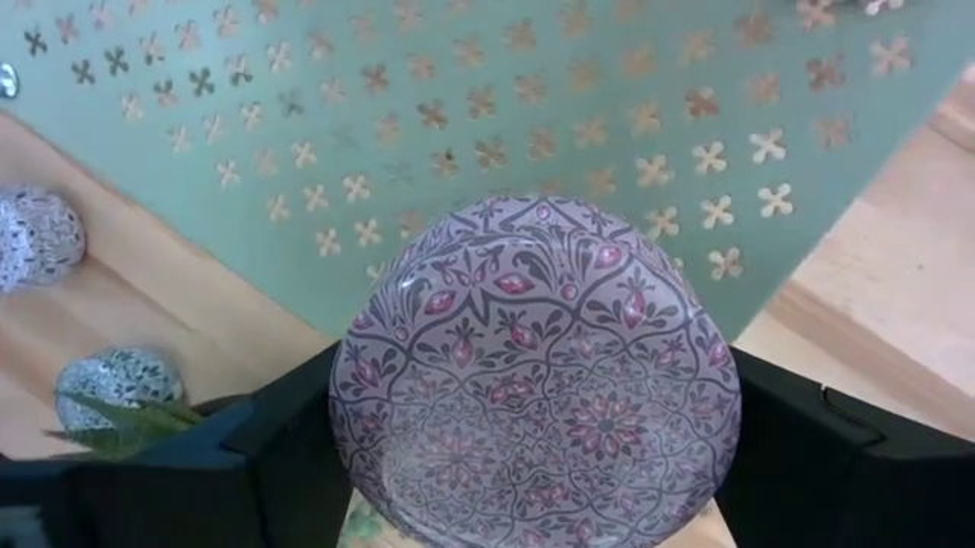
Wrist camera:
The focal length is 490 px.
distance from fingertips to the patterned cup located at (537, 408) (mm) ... 35
